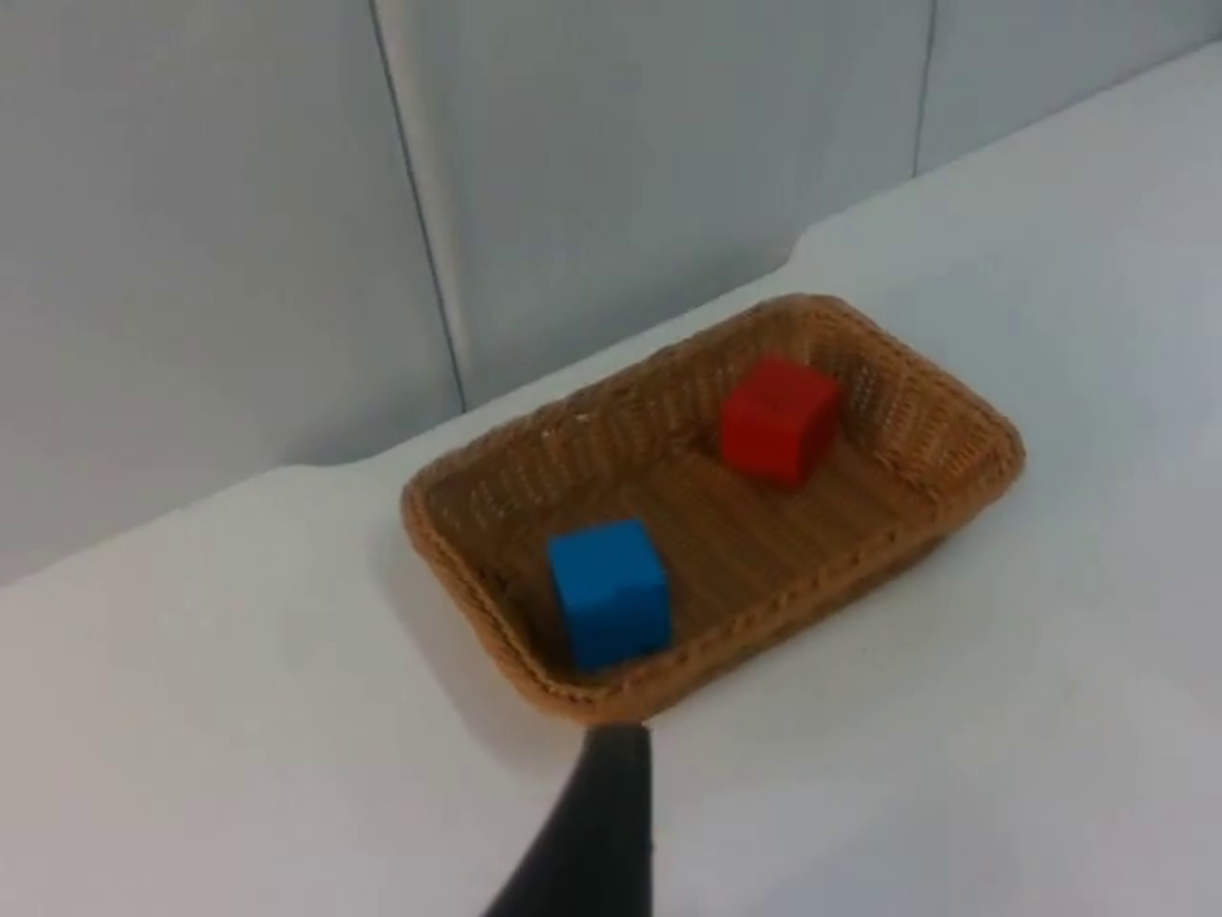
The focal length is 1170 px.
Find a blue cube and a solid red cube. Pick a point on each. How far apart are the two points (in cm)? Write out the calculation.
Blue cube: at (613, 593), depth: about 55.5 cm
Solid red cube: at (783, 411), depth: about 63.6 cm
Offset across the image: about 12.9 cm
Depth offset = 63.6 - 55.5 = 8.1 cm
Total distance = sqrt(offset across the image^2 + depth offset^2) = sqrt(12.9^2 + 8.1^2) = 15.2 cm
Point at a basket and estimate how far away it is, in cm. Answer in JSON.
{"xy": [760, 558], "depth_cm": 63.0}
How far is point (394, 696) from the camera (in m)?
0.599
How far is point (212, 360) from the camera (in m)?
0.667
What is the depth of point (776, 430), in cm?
63.3
